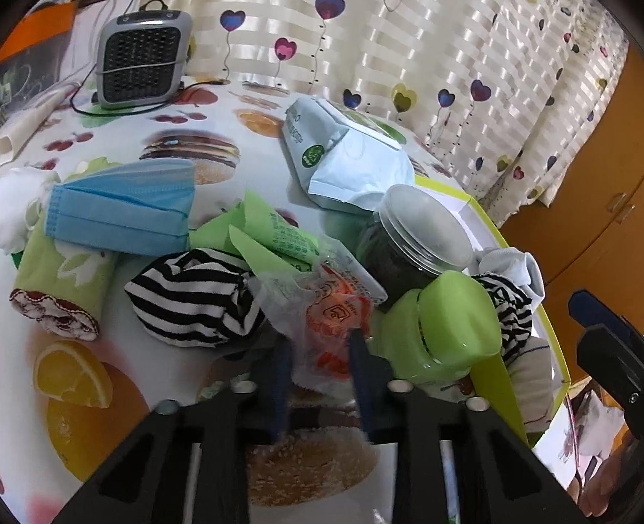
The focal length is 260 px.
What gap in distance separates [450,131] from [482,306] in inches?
27.10

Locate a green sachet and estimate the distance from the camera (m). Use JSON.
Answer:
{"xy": [273, 233], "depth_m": 0.138}

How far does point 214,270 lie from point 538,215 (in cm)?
108.2

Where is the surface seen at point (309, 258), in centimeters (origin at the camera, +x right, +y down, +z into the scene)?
(-0.7, -0.2, 14.3)

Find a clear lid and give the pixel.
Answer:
(416, 233)

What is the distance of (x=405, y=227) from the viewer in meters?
0.13

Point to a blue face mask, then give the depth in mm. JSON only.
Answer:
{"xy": [122, 216], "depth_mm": 93}

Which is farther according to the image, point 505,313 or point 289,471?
point 505,313

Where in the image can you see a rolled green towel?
(63,279)

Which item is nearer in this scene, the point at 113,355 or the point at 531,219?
the point at 113,355

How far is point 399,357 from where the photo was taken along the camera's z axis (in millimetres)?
122

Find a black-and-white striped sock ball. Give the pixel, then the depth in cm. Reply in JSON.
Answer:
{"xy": [193, 300], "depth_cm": 9.9}

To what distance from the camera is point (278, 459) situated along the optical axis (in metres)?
0.09

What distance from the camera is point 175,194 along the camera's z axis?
0.380 feet

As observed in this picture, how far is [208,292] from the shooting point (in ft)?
0.33

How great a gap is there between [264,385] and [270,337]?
0.168 feet

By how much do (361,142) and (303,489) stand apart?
21.8 cm

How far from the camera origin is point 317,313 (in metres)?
0.11

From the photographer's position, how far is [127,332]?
0.10 m

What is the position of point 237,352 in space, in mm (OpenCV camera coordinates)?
(-41, 44, 117)

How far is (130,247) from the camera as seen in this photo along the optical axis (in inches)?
4.01

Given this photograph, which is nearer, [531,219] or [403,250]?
[403,250]
